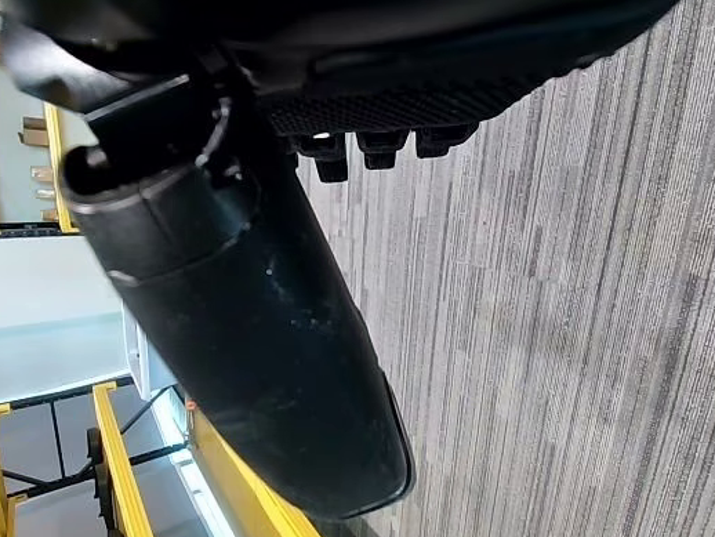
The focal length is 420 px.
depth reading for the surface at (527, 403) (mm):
756
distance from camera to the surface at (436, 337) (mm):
922
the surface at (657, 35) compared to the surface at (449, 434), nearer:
surface at (657, 35)
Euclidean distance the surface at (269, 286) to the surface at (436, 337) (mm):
887
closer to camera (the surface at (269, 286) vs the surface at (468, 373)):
surface at (269, 286)
